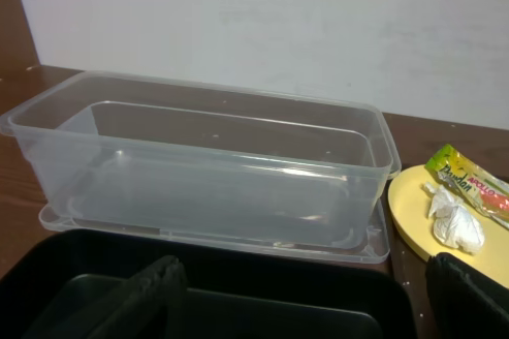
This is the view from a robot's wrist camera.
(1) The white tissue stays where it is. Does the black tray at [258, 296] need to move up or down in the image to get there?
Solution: up
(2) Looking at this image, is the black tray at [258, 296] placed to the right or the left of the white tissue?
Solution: left
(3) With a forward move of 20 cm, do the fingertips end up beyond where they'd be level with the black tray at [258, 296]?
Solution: yes
